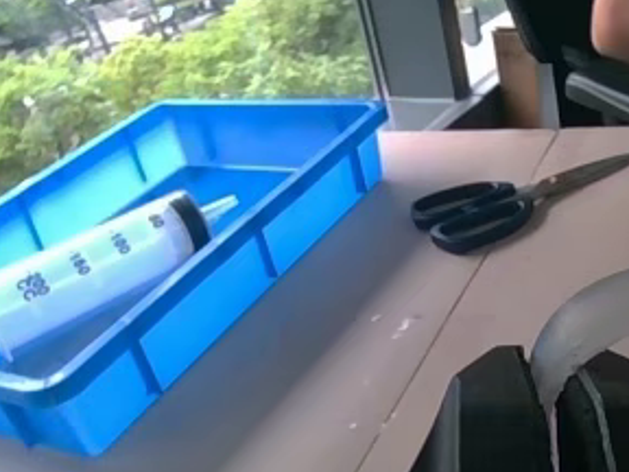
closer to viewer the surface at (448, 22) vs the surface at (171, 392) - the surface at (171, 392)
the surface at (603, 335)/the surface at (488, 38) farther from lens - the surface at (488, 38)
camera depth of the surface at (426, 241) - 21.4 inches
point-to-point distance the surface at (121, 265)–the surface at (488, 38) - 31.5 inches
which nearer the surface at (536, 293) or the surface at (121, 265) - the surface at (536, 293)
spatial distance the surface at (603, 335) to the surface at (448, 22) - 43.3 inches
